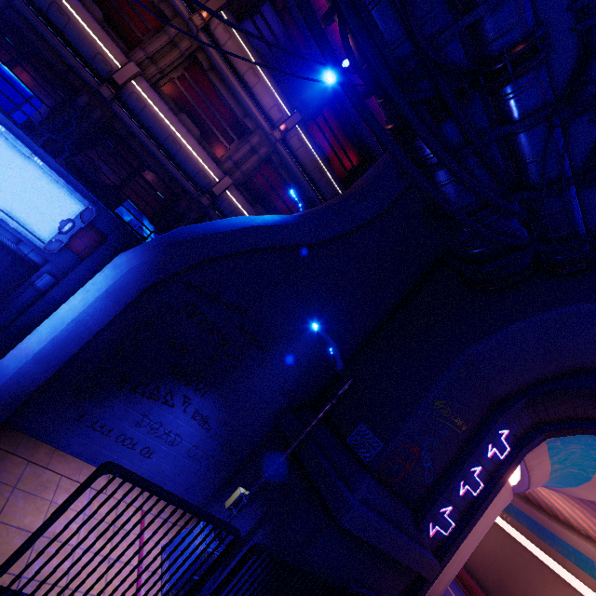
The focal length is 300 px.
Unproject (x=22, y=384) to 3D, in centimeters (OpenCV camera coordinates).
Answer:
(-559, 175, 605)

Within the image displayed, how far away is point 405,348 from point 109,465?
7.53 metres

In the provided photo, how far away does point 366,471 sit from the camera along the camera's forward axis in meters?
7.00

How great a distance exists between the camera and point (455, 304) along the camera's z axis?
873 centimetres

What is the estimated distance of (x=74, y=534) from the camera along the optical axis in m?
3.53

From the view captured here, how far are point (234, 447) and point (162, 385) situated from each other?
295cm

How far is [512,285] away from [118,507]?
1120cm

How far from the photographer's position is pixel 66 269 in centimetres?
771

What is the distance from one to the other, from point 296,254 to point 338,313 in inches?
92.4

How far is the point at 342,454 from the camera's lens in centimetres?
747

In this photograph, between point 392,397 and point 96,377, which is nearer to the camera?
point 96,377

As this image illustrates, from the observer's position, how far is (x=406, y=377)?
26.5ft

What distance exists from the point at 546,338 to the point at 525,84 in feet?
18.5

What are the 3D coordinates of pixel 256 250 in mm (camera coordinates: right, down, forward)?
(-1084, -1255, 7797)

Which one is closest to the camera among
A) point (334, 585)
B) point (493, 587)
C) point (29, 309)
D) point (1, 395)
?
point (334, 585)

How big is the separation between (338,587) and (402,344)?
18.9 feet

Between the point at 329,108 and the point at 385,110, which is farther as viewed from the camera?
the point at 329,108

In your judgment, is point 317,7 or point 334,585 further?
point 317,7

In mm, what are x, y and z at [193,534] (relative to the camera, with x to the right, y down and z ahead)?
(-2372, 5344, 6746)

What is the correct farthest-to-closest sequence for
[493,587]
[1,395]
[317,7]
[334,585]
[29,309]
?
1. [493,587]
2. [317,7]
3. [29,309]
4. [1,395]
5. [334,585]

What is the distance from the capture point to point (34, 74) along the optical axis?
36.7 feet

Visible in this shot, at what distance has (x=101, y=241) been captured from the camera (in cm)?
796

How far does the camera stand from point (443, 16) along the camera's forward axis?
526 cm
